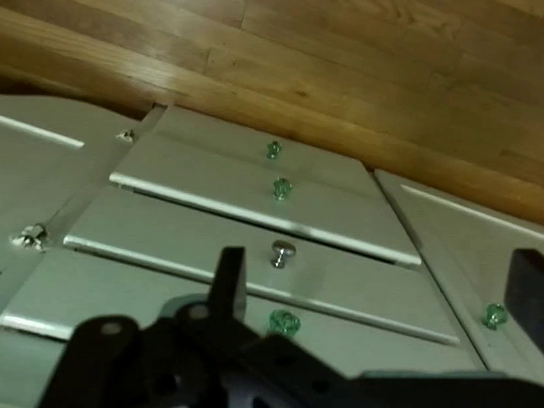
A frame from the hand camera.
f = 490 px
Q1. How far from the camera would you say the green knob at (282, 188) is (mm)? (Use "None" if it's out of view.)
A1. About 730 mm.

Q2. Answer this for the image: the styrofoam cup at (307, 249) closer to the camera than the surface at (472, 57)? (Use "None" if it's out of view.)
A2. None

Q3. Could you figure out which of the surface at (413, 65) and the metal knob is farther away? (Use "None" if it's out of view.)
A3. The surface at (413, 65) is the more distant one.

